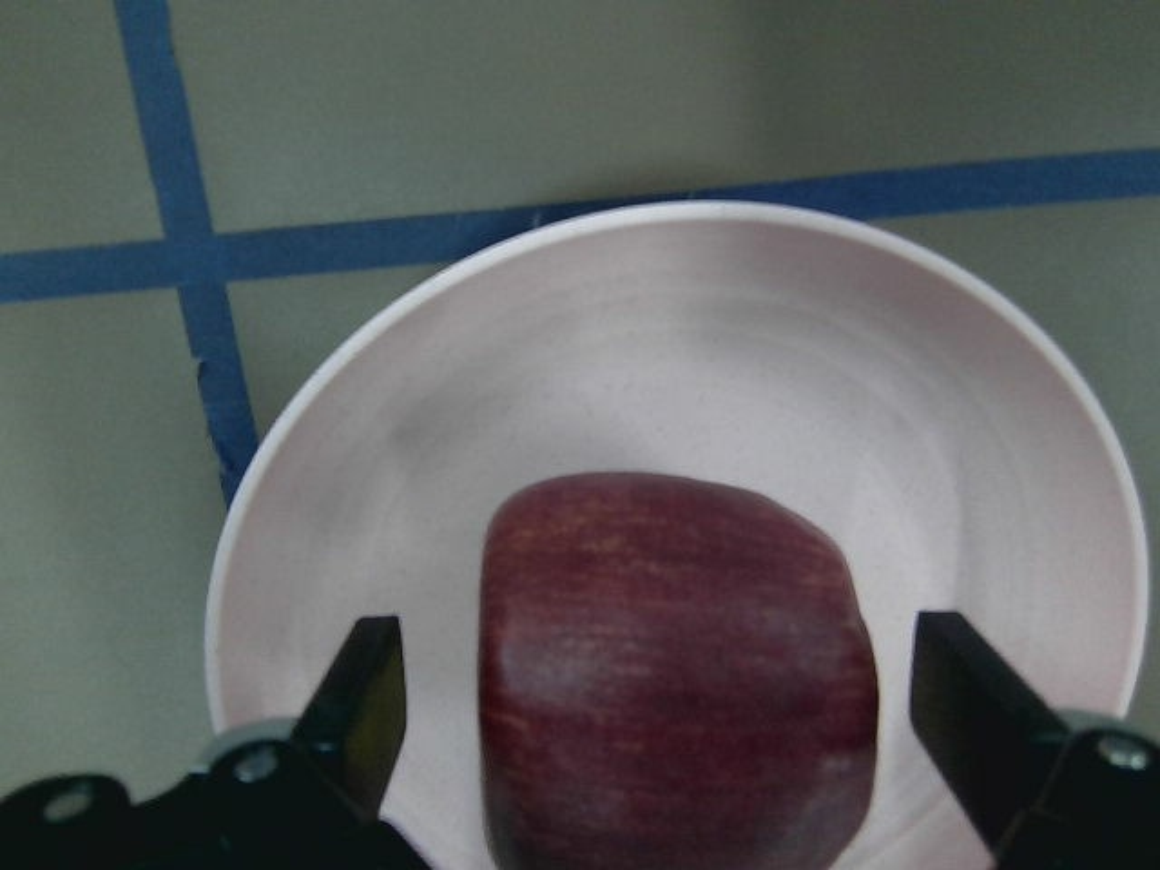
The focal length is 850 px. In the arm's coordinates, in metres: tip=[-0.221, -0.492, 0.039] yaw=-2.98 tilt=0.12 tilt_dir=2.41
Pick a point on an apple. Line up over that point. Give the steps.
Apple: at (678, 680)
Going straight down, the gripper lands at: (655, 637)
Gap right in the picture ≈ -0.001 m
Gap up in the picture ≈ 0.013 m (measured in the arm's xy plane; from this camera angle, the point appears below the landing spot)
Picture right, in the arm's axes = (cos(yaw), sin(yaw)) = (cos(-2.98), sin(-2.98)) = (-0.987, -0.161)
Picture up, in the arm's axes = (-sin(yaw), cos(yaw)) = (0.161, -0.987)
Move = gap right × picture right + gap up × picture up = -0.001 × (-0.987, -0.161) + 0.013 × (0.161, -0.987) = (0.003, -0.013) m
New position = tip + move = (-0.221, -0.492) + (0.003, -0.013) = (-0.218, -0.505) m
Distance to move = √(0.003² + (-0.013)²) = 0.013 m
Already lined up (within 0.02 m)? 0.013 < 0.02, so yes
